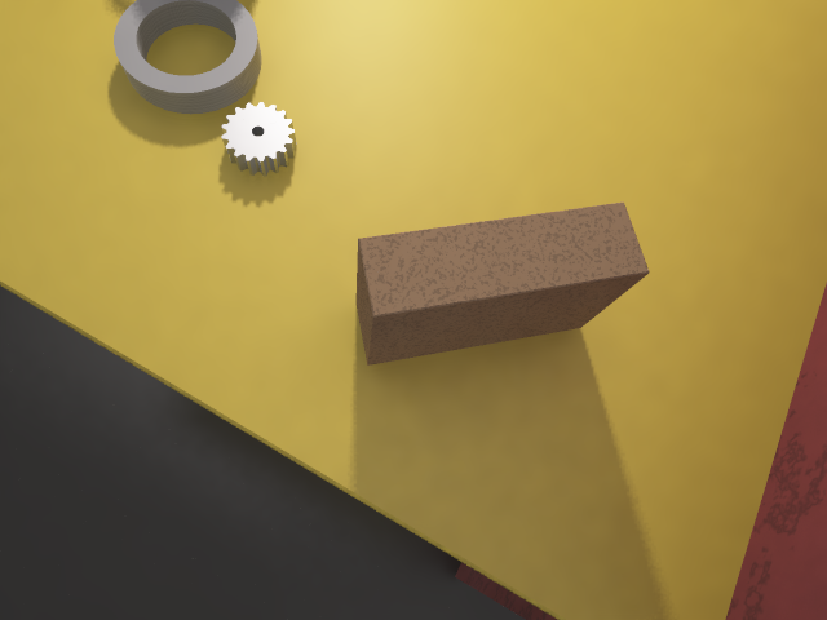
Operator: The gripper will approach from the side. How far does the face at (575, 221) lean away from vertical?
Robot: ~90 degrees
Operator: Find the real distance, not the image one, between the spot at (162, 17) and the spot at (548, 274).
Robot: ~15 inches
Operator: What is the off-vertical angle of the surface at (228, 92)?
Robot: ~0 degrees
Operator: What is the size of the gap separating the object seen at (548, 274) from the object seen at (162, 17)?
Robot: ~8 inches
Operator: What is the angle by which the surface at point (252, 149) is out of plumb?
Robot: ~89 degrees
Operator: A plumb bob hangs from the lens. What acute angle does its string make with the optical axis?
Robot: ~21 degrees
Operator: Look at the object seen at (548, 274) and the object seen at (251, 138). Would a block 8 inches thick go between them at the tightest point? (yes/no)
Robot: no
